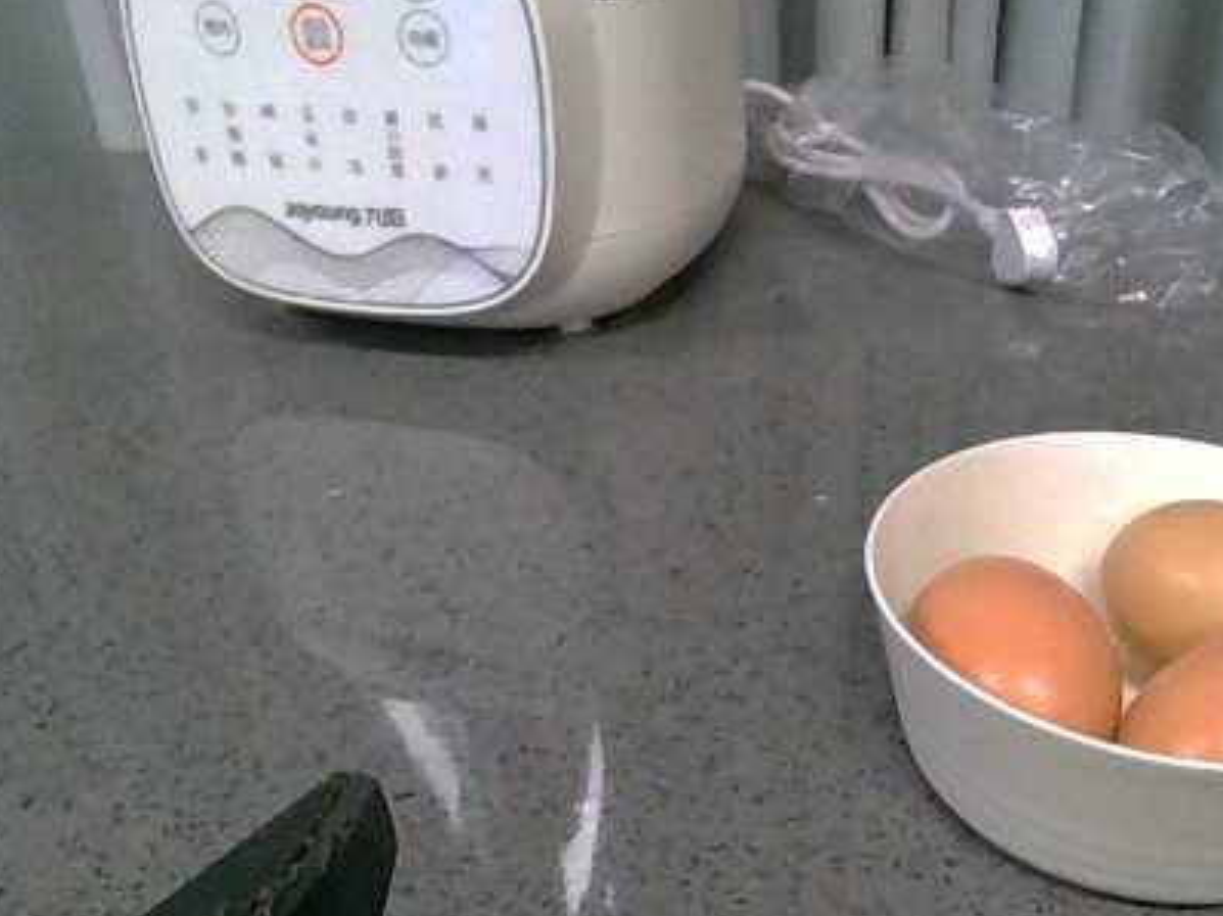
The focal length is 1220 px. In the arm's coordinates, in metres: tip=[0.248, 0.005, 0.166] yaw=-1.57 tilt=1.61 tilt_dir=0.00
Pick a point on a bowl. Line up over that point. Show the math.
Bowl: pixel (1178, 782)
Where the gripper would land: below the image
Offset right in the image ≈ 0.056 m
Offset up in the image ≈ 0.077 m
Image right, in the arm's axes = (cos(yaw), sin(yaw)) = (cos(-1.57), sin(-1.57)) = (0.001, -1.000)
Image up, in the arm's axes = (-sin(yaw), cos(yaw)) = (1.000, 0.001)
Move = offset right × image right + offset up × image up = 0.056 × (0.001, -1.000) + 0.077 × (1.000, 0.001) = (0.077, -0.056) m
Goal = tip + move = (0.248, 0.005) + (0.077, -0.056) = (0.325, -0.051) m
Distance to move = √(0.077² + (-0.056)²) = 0.095 m
Lined up already (within 0.02 m)? 0.095 ≥ 0.02, so no
